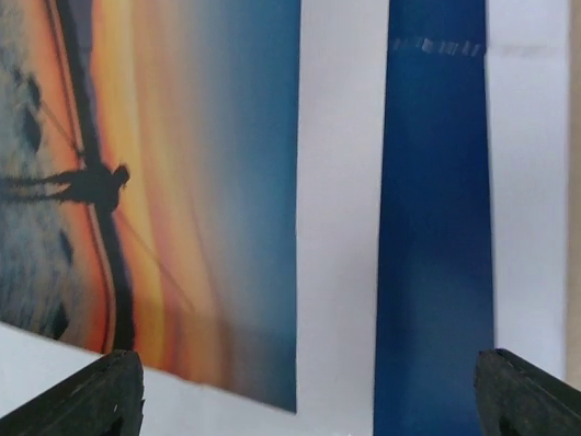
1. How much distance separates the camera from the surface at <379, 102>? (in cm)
11.8 cm
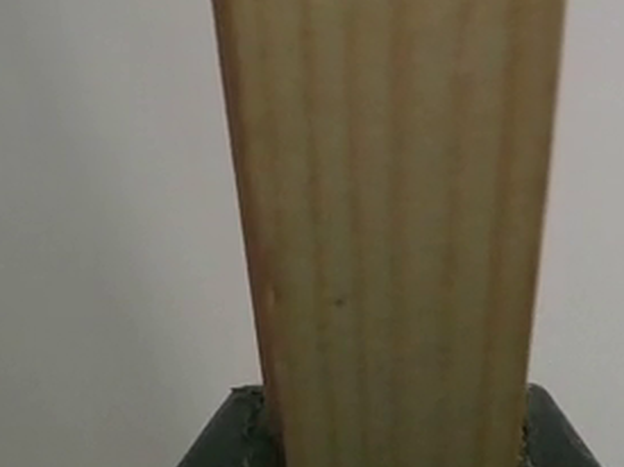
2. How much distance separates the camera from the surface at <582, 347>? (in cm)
52.0 cm
